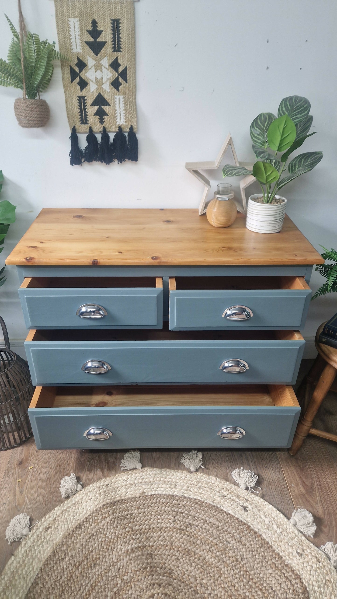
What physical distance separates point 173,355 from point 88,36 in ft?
3.43

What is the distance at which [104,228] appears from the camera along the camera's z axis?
1340 mm

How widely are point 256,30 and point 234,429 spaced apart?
1.28 m

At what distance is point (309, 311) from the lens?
1.81 m

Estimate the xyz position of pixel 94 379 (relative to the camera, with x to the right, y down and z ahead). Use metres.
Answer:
(-0.24, 0.26, 1.26)

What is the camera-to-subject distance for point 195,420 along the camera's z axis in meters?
1.24

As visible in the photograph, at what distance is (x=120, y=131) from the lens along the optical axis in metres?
1.39

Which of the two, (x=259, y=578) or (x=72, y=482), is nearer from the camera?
(x=259, y=578)

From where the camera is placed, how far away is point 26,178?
1465 millimetres

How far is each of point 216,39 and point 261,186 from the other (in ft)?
1.60

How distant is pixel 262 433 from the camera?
4.21 ft

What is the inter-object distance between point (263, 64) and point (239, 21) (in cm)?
15

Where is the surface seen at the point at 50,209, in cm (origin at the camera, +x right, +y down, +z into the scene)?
(-45, -34, 150)

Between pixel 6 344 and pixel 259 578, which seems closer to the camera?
pixel 259 578

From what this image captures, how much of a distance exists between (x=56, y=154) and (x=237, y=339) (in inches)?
37.1

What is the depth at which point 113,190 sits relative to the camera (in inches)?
59.1

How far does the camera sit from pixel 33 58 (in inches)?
48.6

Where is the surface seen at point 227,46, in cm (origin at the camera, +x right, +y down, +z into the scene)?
(19, -82, 128)

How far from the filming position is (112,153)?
1.42 metres

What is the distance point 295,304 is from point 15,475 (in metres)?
1.11

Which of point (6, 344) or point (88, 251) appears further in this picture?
point (6, 344)
